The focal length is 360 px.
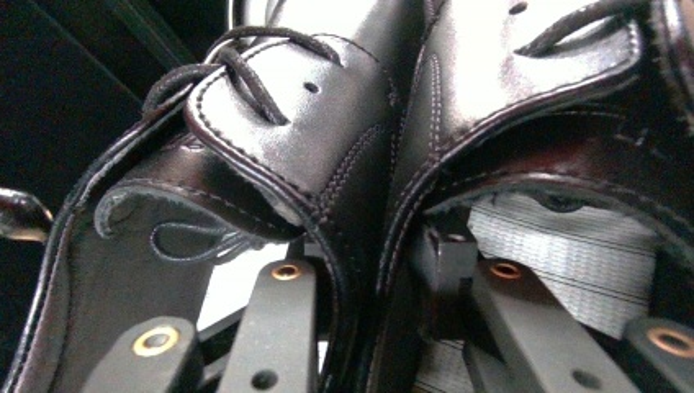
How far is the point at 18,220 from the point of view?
0.353 feet

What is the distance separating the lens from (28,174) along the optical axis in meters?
0.918

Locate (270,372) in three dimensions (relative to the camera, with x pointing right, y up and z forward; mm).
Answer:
(-10, -25, 49)

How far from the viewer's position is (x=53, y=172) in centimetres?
96.5

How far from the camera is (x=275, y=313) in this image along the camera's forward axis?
0.196ft

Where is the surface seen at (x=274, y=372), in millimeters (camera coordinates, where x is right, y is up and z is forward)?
(-10, -24, 49)

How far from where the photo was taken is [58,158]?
3.203ft

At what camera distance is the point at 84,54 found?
1.004 metres

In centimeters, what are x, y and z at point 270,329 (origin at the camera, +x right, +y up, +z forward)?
(-1.2, -2.1, 5.6)

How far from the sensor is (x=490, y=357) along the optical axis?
0.208 feet

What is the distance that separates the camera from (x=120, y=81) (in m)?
1.109

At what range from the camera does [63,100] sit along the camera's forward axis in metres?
0.977
